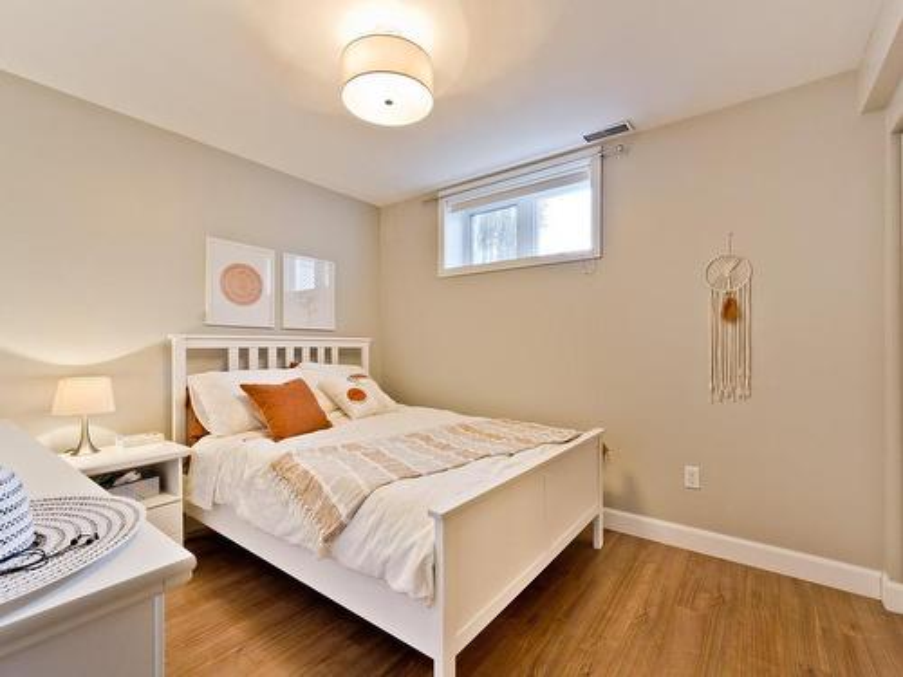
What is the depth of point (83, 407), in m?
1.99
